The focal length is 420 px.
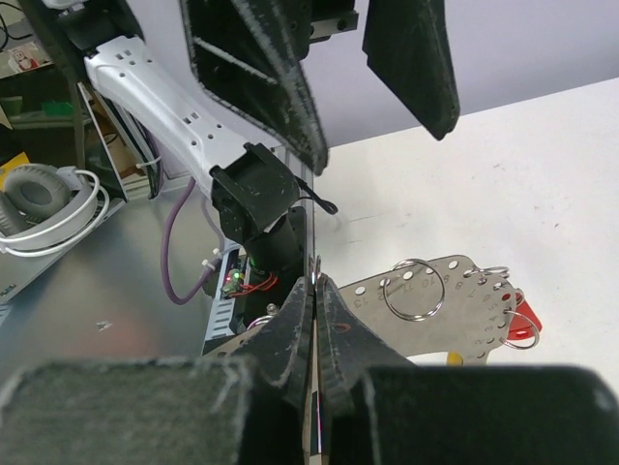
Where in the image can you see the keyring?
[436,295]

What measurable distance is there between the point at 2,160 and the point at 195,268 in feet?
8.187

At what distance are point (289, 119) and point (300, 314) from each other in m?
0.076

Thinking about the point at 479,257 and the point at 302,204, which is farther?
the point at 302,204

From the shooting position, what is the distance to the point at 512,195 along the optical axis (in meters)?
0.498

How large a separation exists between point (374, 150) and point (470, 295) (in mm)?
528

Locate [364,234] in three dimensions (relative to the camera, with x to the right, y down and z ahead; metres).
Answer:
(0.068, 0.003, 0.520)

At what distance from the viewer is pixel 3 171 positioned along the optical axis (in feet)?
7.683

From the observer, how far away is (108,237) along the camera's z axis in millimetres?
683

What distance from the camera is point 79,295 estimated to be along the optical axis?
1.936ft

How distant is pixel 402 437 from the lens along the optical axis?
0.029 metres

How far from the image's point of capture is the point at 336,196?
601mm

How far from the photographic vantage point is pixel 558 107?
24.23 inches

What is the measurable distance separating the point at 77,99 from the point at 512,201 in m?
0.656

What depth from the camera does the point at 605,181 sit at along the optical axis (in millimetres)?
473

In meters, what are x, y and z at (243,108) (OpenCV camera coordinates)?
(-0.028, -0.052, 0.177)

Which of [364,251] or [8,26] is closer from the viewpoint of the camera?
[364,251]

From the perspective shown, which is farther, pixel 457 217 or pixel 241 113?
pixel 457 217
